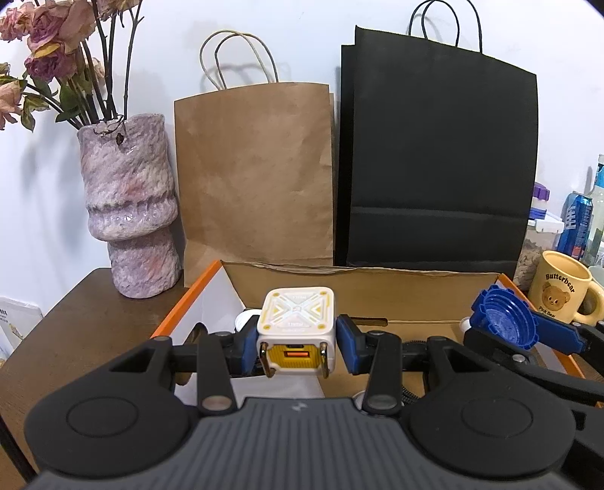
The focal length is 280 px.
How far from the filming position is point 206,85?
335mm

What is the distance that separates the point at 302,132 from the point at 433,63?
17.4 centimetres

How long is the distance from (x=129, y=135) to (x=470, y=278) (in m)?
0.419

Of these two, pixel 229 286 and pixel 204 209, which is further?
pixel 204 209

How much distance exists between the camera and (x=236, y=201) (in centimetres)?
33.6

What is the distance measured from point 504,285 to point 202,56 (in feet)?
1.603

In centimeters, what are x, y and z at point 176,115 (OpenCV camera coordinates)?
(-16.7, -18.4, 32.2)

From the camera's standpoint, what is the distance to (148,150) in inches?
11.26

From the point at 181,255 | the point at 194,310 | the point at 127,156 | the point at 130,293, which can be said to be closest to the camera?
the point at 194,310

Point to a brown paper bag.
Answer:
(257, 173)

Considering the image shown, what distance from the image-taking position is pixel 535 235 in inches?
11.97

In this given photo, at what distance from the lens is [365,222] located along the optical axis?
29.7cm

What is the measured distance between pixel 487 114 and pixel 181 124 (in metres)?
0.382

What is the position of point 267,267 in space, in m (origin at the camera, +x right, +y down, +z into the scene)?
(-0.035, 0.016, 0.300)

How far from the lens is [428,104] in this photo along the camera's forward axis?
24.8 centimetres

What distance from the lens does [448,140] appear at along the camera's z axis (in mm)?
261

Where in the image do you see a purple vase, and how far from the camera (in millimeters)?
[130,211], 291 millimeters

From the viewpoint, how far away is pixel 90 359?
0.233m

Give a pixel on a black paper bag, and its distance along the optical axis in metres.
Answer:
(438,166), 0.273 metres

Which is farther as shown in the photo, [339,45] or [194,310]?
[339,45]

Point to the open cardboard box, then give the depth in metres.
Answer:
(362, 279), 0.293 metres
